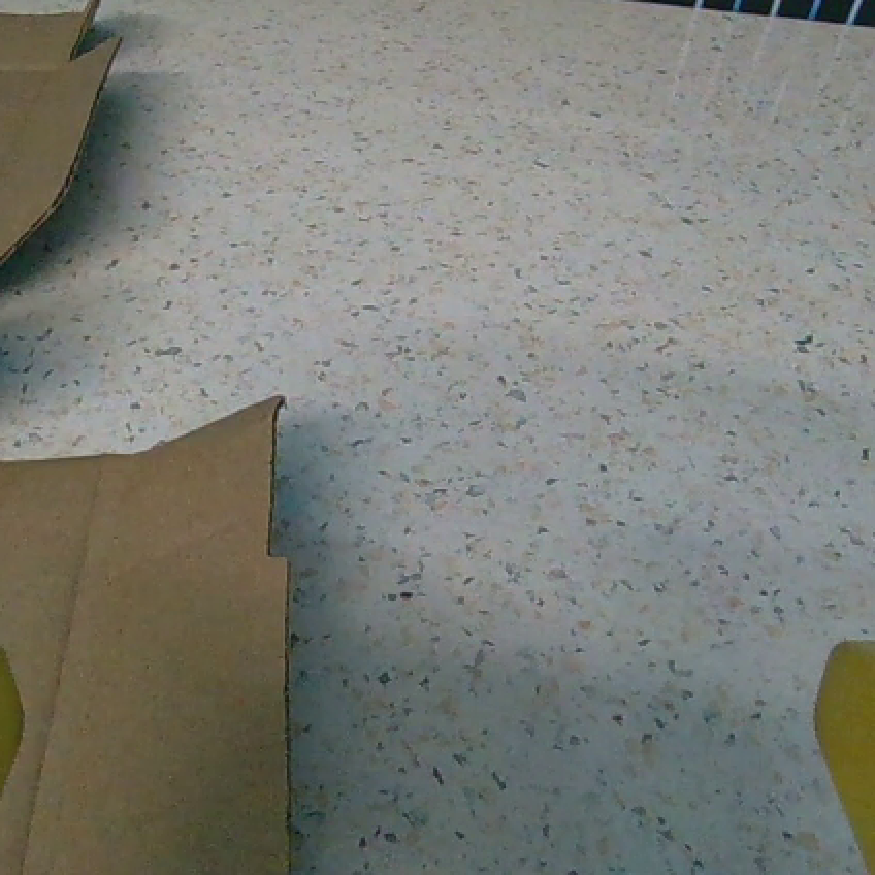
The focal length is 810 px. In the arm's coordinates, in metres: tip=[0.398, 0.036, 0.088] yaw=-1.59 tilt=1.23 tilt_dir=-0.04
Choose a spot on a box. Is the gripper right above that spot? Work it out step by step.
Box: pixel (91, 649)
Where the gripper would land: (397, 864)
Gap right in the image ≈ -0.067 m
Gap up in the image ≈ 0.041 m
Image right, in the arm's axes = (cos(yaw), sin(yaw)) = (cos(-1.59), sin(-1.59)) = (-0.019, -1.000)
Image up, in the arm's axes = (-sin(yaw), cos(yaw)) = (1.000, -0.019)
Move = gap right · image right + gap up · image up = -0.067 · (-0.019, -1.000) + 0.041 · (1.000, -0.019) = (0.042, 0.066) m
Target = tip + move = (0.398, 0.036) + (0.042, 0.066) = (0.440, 0.102) m
Distance to move = √(0.042² + 0.066²) = 0.078 m
Lined up (within 0.02 m)? 0.078 ≥ 0.02, so no
